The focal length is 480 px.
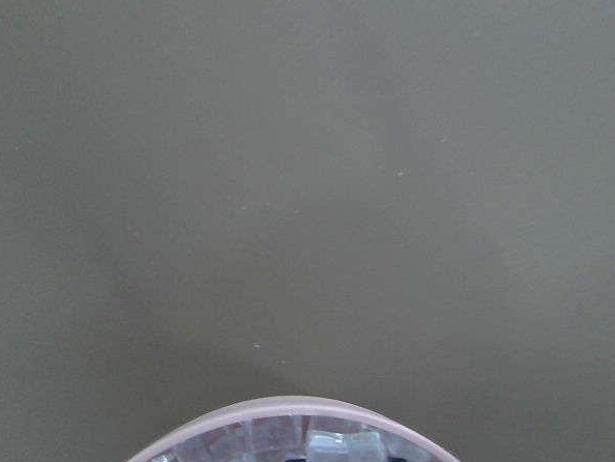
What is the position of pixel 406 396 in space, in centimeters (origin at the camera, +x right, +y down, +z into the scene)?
(5.6, 9.4, 27.4)

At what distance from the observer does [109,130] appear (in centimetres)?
26.5

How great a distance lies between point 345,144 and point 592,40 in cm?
16.4

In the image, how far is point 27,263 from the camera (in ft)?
0.85

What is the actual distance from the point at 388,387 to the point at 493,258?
96 mm

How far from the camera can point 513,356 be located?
279 millimetres

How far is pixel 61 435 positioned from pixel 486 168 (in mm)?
279

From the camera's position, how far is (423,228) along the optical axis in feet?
0.91

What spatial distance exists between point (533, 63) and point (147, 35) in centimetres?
22.4

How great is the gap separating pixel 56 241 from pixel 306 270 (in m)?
0.14

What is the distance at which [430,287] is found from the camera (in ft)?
0.91

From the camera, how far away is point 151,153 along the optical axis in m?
0.27

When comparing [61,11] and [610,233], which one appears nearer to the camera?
[61,11]

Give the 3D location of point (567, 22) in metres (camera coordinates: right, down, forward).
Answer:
(0.156, -0.125, 0.286)

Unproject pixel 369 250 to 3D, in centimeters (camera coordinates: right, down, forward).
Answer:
(3.5, 1.1, 27.4)

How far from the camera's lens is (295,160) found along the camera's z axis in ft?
0.89

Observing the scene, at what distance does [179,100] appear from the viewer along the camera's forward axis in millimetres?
268

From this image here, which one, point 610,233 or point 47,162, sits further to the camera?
point 610,233

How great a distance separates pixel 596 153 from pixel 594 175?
0.52 inches

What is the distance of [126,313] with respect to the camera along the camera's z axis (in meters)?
0.26
